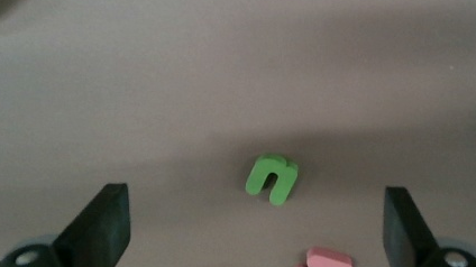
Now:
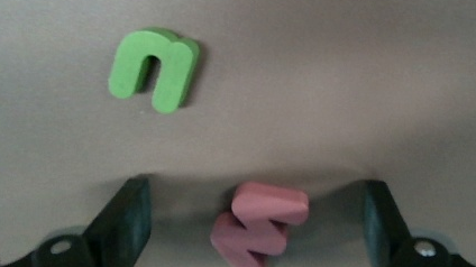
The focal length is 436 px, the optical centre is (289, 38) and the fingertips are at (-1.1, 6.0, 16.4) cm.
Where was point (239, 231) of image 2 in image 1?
out of view
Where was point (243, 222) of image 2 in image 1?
out of view
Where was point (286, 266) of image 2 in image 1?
out of view
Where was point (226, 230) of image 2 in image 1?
out of view
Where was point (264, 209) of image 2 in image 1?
[325, 264]
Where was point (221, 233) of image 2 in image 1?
out of view
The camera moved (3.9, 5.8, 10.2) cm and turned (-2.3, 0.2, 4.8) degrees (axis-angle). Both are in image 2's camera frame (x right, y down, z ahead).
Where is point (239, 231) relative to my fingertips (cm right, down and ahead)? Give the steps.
Match in image 1: out of view, so can't triangulate
Estimated depth: about 14.6 cm
Right of the camera = (x - centre x) * depth / focal length = (239 - 289) * 14.6 / 436 = -1.7 cm
Down from the camera = (y - centre y) * depth / focal length = (231 - 38) * 14.6 / 436 = 6.5 cm
From the fingertips = (right, down, depth) - fingertips = (-1.7, 6.5, 14.6) - (-1.1, 6.0, 16.4) = (-0.6, 0.5, -1.8) cm
Between the fingers? yes
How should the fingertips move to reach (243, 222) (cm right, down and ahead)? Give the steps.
Match in image 1: out of view, so can't triangulate
Estimated depth: about 14.5 cm
Right of the camera = (x - centre x) * depth / focal length = (243 - 289) * 14.5 / 436 = -1.5 cm
Down from the camera = (y - centre y) * depth / focal length = (222 - 38) * 14.5 / 436 = 6.1 cm
From the fingertips = (right, down, depth) - fingertips = (-1.5, 6.1, 14.5) - (-1.1, 6.0, 16.4) = (-0.4, 0.1, -1.9) cm
Between the fingers? yes
